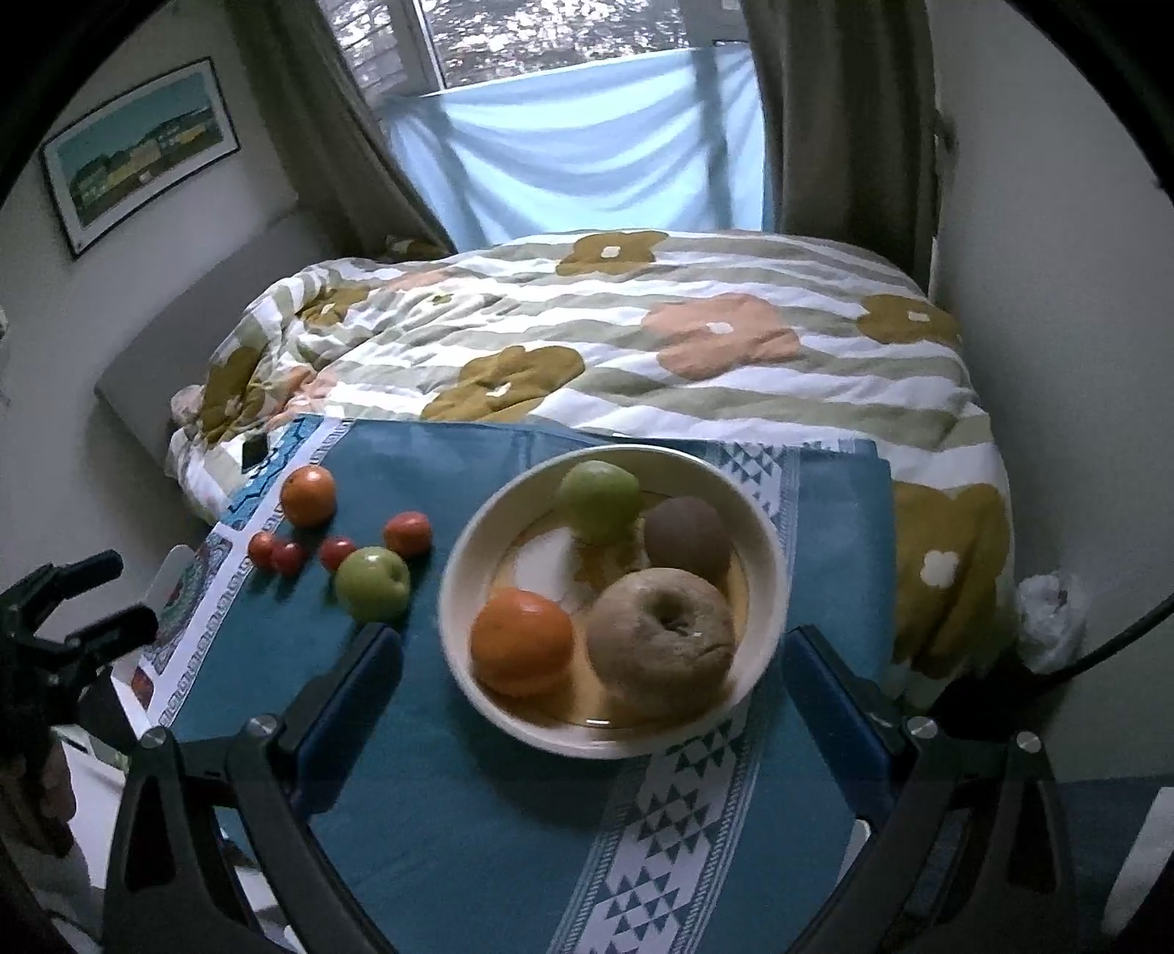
The translation of the cream bowl located at x=764, y=544 that puts it where the brownish apple located at x=659, y=642 is, in camera coordinates, is 7.1 cm to the left, 3.5 cm down and 6.0 cm back.
The brownish apple located at x=659, y=642 is the target; the vertical direction the green apple located at x=600, y=490 needs to travel in the image is down.
